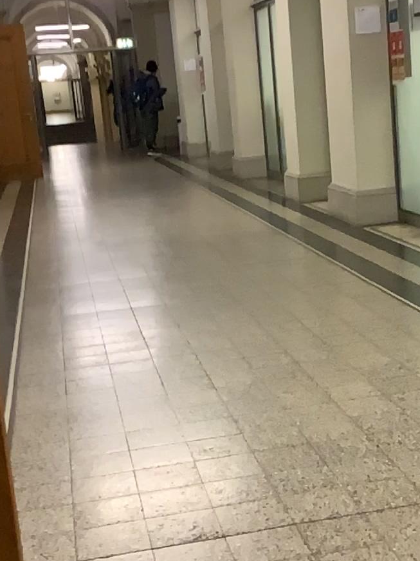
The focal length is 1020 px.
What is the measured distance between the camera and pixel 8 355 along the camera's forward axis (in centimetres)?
478

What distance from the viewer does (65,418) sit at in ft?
12.8

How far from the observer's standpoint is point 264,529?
9.31ft

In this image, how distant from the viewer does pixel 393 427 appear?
140 inches

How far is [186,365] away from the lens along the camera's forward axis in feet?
14.8

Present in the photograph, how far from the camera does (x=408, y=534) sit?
2.71 m
